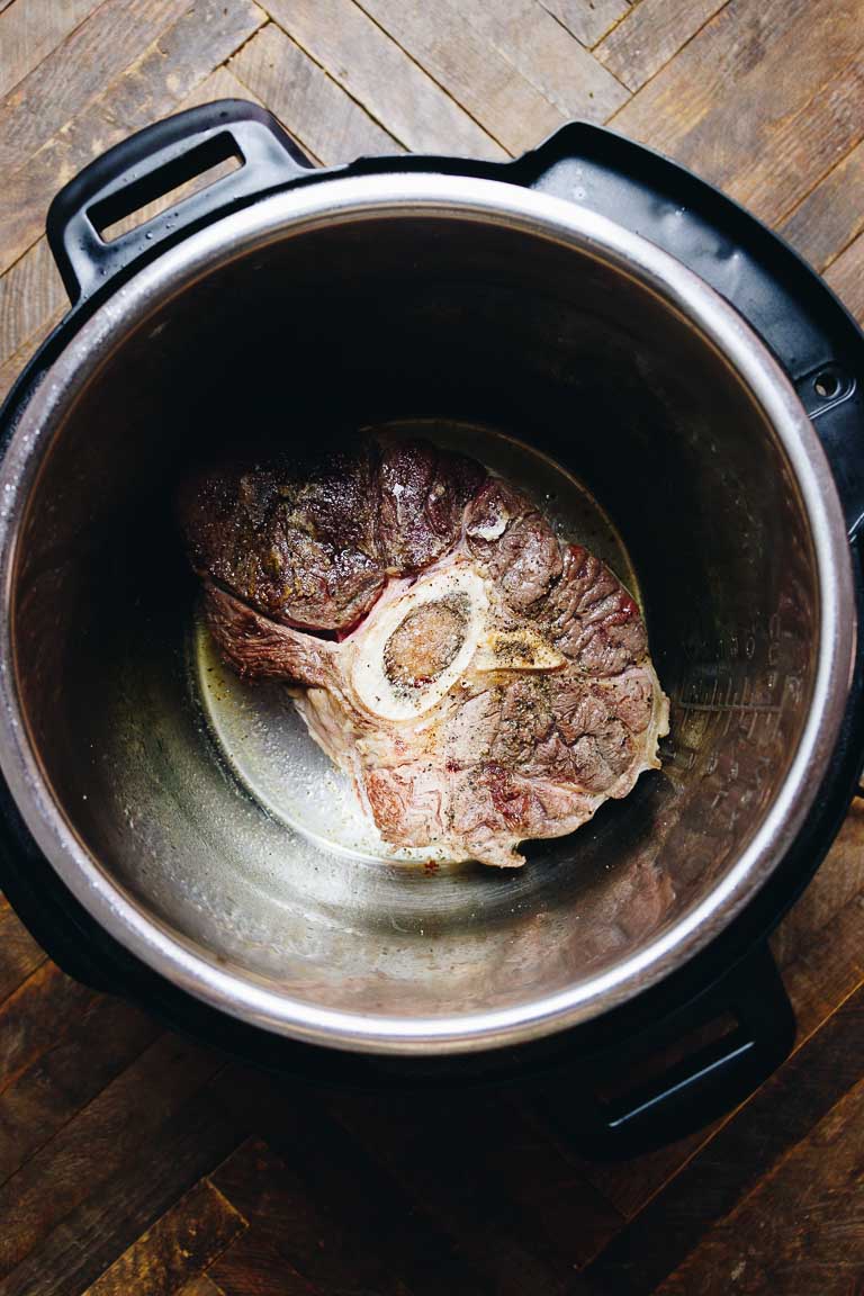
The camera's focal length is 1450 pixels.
Estimate depth: the pot side handle at pixel column 159, row 179.
It's roughly 46.0 cm from the lens.

Camera-to-pixel column 509, row 604 range?
Its depth is about 54.4 cm.

Is the seared beef out past 30 cm from the camera? Write 1 for yes and 0 for no.
1

How far into the scene is pixel column 70, row 1037, counting from the camera?
58.4 cm.

Can you tell how far pixel column 171, row 3 is from the camera?
58.6 cm, roughly.

Would you say pixel column 338, row 68 sits under 40 cm away from the camera? Write 1 for yes and 0 for no.
0

